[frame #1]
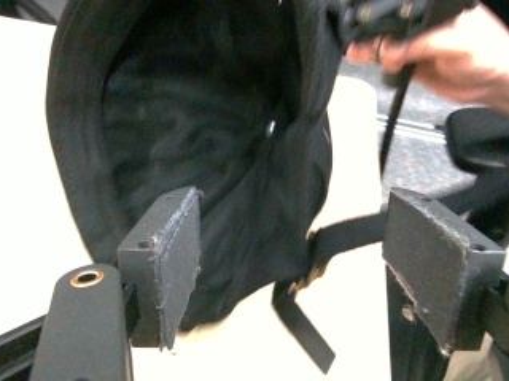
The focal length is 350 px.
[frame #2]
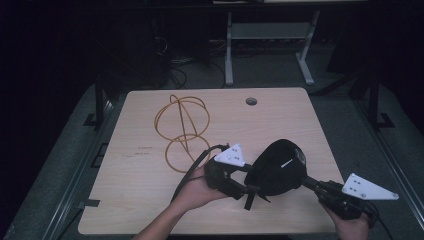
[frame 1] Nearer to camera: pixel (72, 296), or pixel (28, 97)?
pixel (72, 296)

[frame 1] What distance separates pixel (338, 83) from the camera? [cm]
39.1 cm

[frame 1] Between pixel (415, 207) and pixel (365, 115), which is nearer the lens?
pixel (415, 207)

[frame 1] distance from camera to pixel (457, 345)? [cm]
7.0 cm

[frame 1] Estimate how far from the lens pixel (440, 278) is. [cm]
7.3 cm

